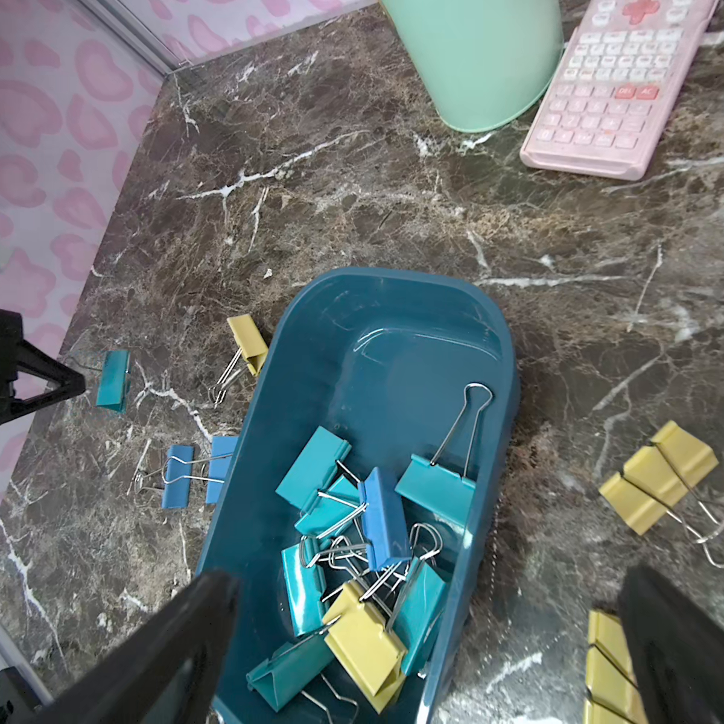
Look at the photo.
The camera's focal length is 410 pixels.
1. If this photo were flipped vertically, would the pink calculator appear on the left or right side of the gripper?
Right
2. If air were blown at the pink calculator from the outside inward toward the photo's middle, which way would the pink calculator be pushed, right or left?
Left
